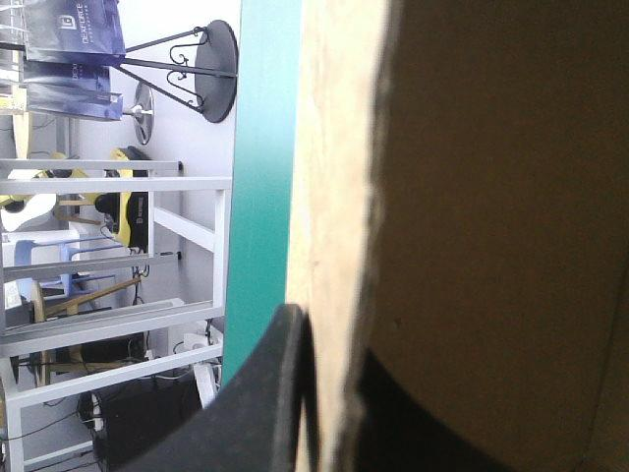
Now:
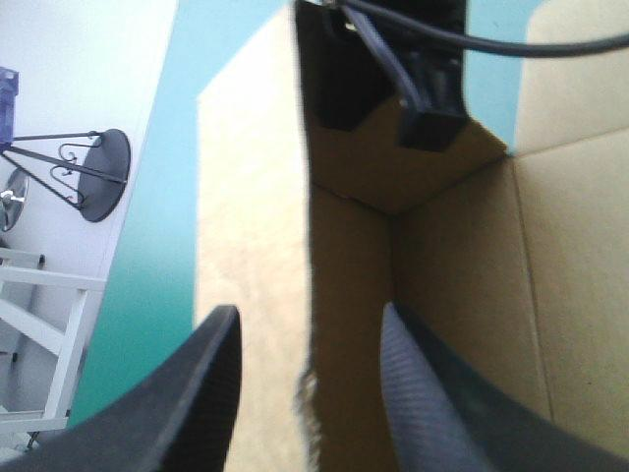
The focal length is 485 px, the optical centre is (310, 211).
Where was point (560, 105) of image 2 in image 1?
out of view
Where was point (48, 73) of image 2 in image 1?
out of view
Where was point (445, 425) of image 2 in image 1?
on the gripper
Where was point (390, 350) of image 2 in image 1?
on the gripper
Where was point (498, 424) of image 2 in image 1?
on the gripper
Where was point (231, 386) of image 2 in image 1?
on the gripper
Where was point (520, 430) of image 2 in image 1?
on the gripper
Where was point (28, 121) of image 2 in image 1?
[137, 31]
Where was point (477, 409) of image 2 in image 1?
on the gripper
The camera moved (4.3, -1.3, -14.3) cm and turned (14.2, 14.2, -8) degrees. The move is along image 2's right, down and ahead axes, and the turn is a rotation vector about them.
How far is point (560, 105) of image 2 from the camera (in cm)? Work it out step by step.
Same point in image 1: out of view, so can't triangulate
Depth ≈ 28.9 cm
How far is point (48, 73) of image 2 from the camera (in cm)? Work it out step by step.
Same point in image 1: out of view, so can't triangulate
Depth ≈ 342.0 cm
